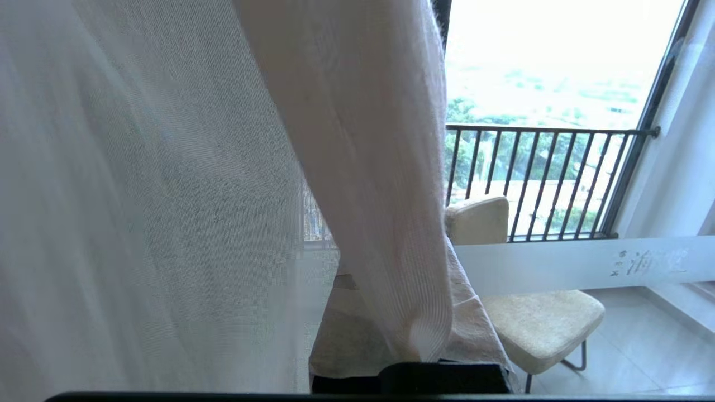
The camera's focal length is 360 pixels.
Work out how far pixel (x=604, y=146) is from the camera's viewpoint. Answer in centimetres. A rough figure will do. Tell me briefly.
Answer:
Roughly 216 cm.
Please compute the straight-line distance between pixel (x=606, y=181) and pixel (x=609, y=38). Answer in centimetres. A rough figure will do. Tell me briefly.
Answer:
Looks like 84 cm.
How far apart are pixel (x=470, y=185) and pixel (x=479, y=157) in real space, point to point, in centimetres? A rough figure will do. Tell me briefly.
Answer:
~16 cm
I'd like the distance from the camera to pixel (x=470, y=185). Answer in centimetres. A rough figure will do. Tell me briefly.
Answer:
Looks like 209 cm.
